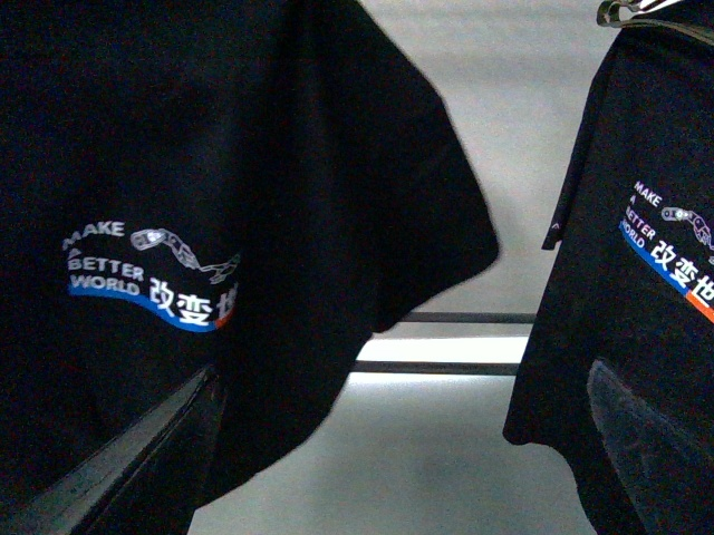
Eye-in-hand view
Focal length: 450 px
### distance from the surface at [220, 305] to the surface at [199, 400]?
It's about 238mm.

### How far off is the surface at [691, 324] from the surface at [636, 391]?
My estimate is 570mm.

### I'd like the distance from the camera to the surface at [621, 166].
Maybe 609mm.

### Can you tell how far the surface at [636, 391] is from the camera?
Close to 85mm.

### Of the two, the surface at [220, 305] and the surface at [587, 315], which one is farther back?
I'd go with the surface at [587, 315].

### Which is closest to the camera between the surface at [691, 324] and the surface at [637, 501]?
The surface at [637, 501] is closest.

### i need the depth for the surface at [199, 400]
88mm.

